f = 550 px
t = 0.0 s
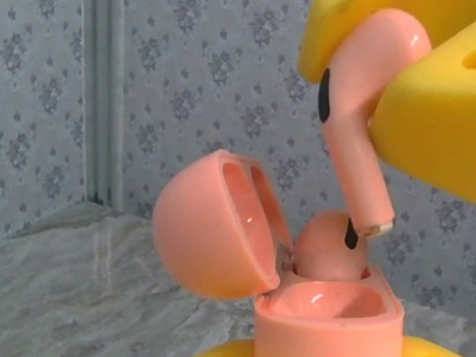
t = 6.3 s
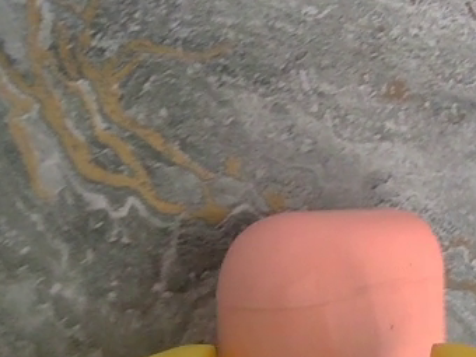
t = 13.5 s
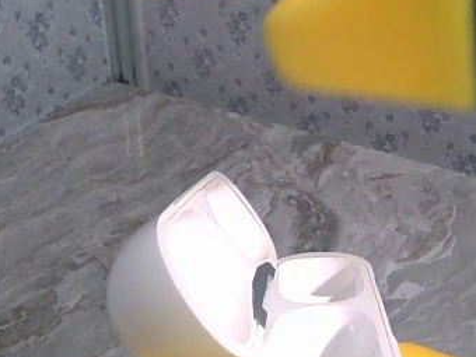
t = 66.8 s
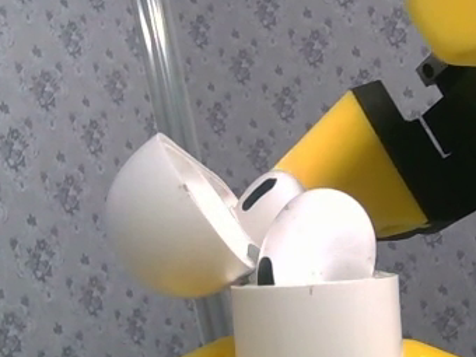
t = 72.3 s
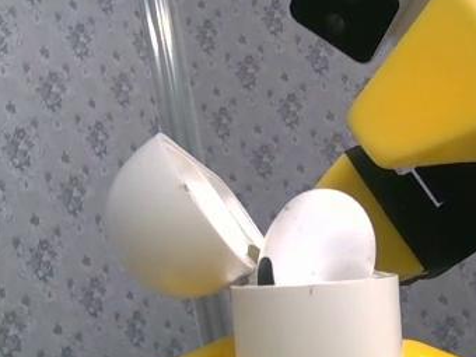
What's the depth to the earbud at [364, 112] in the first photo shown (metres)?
0.069 m.
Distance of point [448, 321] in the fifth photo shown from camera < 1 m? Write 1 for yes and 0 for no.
1
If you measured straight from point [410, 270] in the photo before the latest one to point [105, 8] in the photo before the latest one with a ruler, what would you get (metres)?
0.551 m.
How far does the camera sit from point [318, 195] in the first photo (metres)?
0.779 m.
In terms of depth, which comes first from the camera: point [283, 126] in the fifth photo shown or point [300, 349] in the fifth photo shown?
Point [300, 349] in the fifth photo shown.
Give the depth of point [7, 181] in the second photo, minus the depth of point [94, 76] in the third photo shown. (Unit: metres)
-0.764 m.
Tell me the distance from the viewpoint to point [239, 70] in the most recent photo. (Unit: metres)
0.810 m.
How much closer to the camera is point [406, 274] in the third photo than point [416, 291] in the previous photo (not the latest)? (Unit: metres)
0.206 m.
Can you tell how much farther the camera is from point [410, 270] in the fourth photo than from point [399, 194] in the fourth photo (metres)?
0.529 m.
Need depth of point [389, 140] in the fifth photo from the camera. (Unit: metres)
0.102 m.
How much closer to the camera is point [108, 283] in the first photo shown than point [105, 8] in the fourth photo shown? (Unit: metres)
0.109 m.
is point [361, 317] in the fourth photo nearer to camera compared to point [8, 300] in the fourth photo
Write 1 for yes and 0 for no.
1
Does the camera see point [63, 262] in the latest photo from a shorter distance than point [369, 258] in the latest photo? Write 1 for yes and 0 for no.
0
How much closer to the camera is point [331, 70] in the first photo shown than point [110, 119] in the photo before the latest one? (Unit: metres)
0.699 m.
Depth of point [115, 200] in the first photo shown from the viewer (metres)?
0.938 m.
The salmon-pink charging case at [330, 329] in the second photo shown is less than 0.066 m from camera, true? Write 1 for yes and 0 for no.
0
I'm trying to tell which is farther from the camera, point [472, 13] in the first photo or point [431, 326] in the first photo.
Point [431, 326] in the first photo.
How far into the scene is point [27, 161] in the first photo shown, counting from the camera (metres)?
0.788 m.
